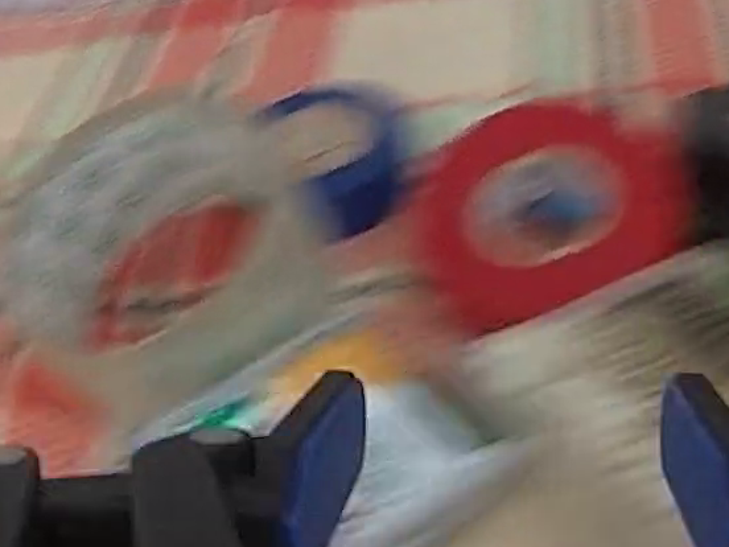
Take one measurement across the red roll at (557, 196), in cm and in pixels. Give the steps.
Actual span: about 7.4 cm
Endpoints: (417, 259), (671, 145)
Span in the image = sqrt((671 - 417)^2 + (259 - 145)^2) = 278 px
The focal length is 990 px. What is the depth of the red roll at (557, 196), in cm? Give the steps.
Distance from the camera = focal length * actual span / span in the image = 990 * 7.4 / 278 = 26.4 cm
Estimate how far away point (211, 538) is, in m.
0.08
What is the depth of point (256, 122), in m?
0.25
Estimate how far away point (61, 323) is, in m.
0.23
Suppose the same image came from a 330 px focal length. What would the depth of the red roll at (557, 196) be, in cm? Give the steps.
Distance from the camera = focal length * actual span / span in the image = 330 * 7.4 / 278 = 8.8 cm
